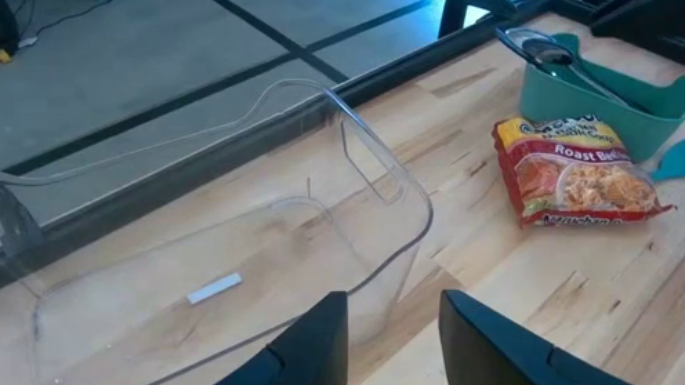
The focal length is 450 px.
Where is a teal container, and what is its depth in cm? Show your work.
Pixel: (560, 97)
Edges: (521, 97), (680, 121)
Apparent size = √((680 - 521)² + (121 - 97)²) = 161 px
True size ≈ 14.2 cm
Depth = focal length · true size / apparent size = 450 · 14.2 / 161 = 39.7 cm
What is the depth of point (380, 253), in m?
0.356
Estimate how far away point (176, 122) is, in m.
1.905
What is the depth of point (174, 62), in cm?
221.7
